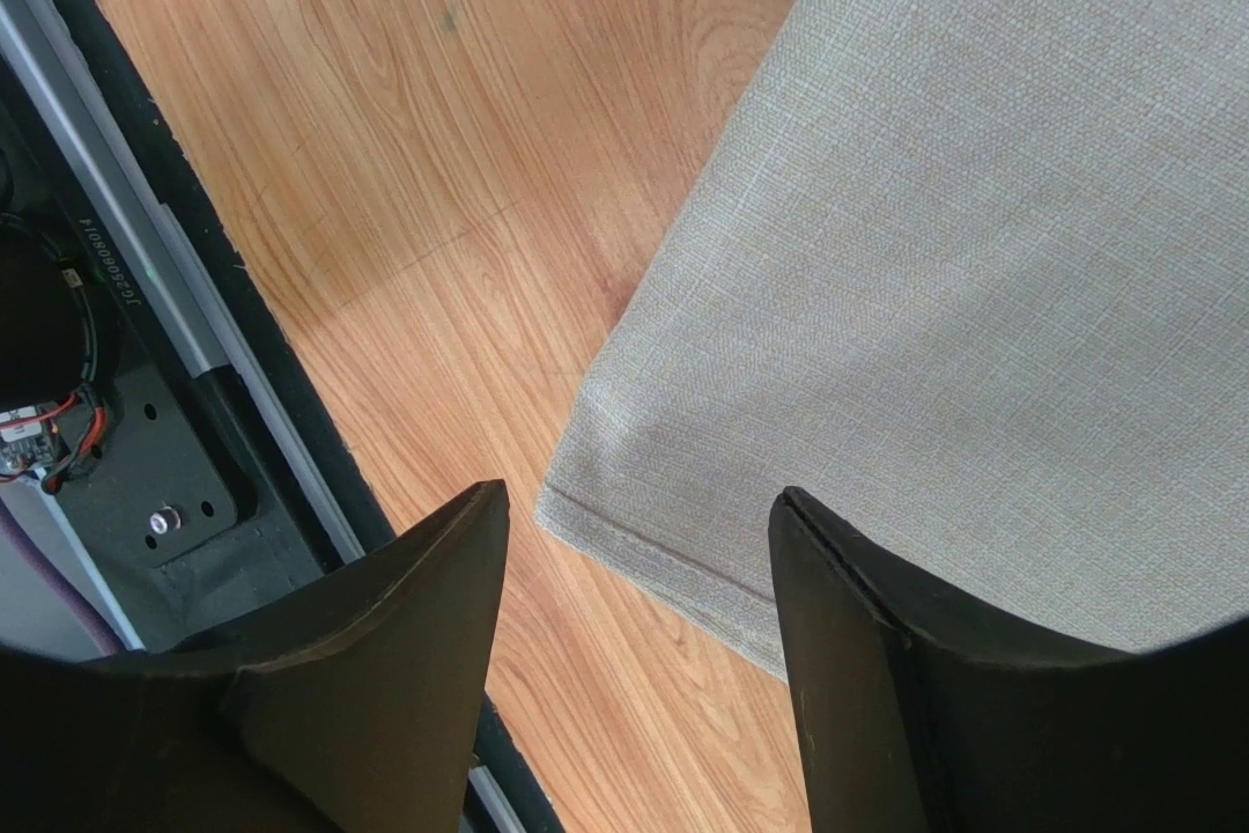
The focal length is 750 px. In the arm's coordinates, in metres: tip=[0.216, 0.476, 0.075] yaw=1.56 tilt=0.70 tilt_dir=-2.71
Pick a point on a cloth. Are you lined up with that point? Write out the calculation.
Cloth: at (1003, 319)
Going straight down, the gripper lands at: (708, 426)
Offset right in the picture ≈ 0.069 m
Offset up in the picture ≈ 0.032 m
Picture right, in the arm's axes = (cos(yaw), sin(yaw)) = (cos(1.56), sin(1.56)) = (0.011, 1.000)
Picture up, in the arm's axes = (-sin(yaw), cos(yaw)) = (-1.000, 0.011)
Move = offset right * picture right + offset up * picture up = 0.069 * (0.011, 1.000) + 0.032 * (-1.000, 0.011) = (-0.031, 0.069) m
New position = tip + move = (0.216, 0.476) + (-0.031, 0.069) = (0.185, 0.545) m
Distance to move = sqrt((-0.031)^2 + 0.069^2) = 0.076 m
Lined up (within 0.02 m)? 0.076 >= 0.02, so no
